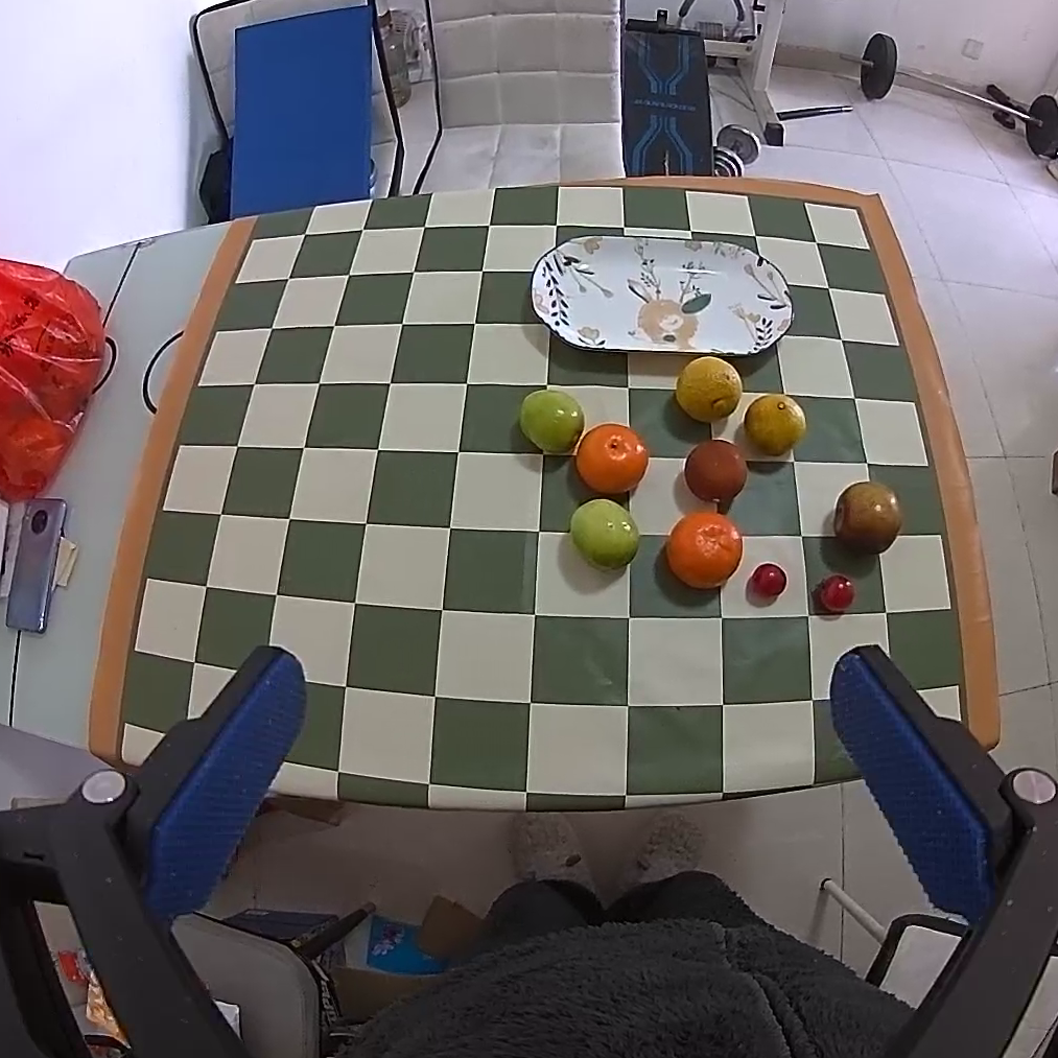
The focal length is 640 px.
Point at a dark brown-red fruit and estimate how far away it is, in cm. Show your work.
Position in the image: (715, 470)
Opposite edges: (691, 451), (739, 492)
Apparent size = sqrt((739 - 691)**2 + (492 - 451)**2) = 63 px
True size ~ 5.5 cm
Distance from the camera = focal length * true size / apparent size = 640 * 5.5 / 63 = 55.9 cm
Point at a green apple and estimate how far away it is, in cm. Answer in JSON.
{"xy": [551, 420], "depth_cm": 56.3}
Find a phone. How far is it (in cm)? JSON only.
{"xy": [37, 566], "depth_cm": 53.3}
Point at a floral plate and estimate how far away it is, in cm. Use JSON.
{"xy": [663, 295], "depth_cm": 66.5}
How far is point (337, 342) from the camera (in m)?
0.66
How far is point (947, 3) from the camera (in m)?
1.75
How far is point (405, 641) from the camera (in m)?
0.52
